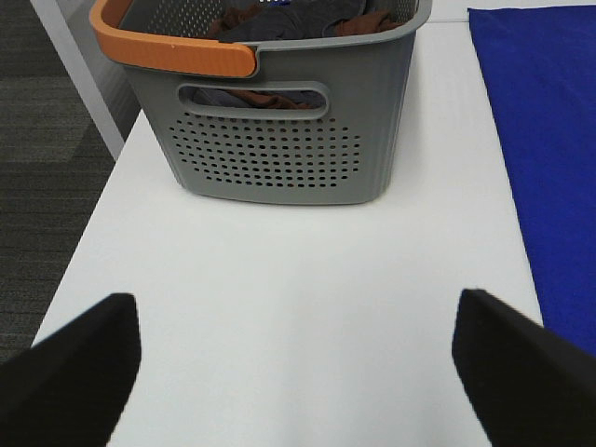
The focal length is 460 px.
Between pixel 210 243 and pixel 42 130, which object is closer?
pixel 210 243

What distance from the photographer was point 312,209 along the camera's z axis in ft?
1.525

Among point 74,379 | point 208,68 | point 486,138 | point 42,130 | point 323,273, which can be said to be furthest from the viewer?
point 42,130

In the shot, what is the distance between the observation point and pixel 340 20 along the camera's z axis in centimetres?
61.0

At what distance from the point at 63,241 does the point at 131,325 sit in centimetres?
133.2

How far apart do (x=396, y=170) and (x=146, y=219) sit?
265mm

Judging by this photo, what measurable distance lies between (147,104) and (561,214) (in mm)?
394

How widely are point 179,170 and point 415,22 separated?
0.261 meters

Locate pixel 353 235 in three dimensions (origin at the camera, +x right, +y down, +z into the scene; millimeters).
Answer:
(55, 31, 440)

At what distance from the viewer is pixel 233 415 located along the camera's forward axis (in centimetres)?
34.3

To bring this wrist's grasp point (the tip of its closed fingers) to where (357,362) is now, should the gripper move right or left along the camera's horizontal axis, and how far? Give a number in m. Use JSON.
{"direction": "right", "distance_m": 0.048}

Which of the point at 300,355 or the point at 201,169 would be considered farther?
the point at 201,169

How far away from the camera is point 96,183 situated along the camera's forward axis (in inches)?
56.32

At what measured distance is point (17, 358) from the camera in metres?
0.084

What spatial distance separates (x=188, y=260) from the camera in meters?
0.436

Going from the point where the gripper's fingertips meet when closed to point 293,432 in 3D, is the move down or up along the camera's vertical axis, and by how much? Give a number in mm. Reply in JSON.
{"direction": "down", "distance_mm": 133}

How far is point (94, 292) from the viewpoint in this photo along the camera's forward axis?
41.9 centimetres

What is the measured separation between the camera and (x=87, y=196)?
1397 millimetres

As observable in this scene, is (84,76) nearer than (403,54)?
No

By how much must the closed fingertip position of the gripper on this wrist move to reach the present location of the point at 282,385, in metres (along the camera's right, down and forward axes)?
(-0.010, 0.108, 0.234)

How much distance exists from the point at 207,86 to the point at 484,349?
0.984 feet

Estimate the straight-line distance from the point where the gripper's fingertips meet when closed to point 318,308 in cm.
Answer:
28.0

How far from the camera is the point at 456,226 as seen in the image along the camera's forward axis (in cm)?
43.8

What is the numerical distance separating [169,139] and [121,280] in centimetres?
13.8

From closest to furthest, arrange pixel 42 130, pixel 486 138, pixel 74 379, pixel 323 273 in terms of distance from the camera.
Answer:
pixel 74 379 → pixel 323 273 → pixel 486 138 → pixel 42 130

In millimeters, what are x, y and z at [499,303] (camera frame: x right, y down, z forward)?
(48, 23, 109)

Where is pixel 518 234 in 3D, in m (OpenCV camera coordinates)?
(0.205, 0.029, 0.428)
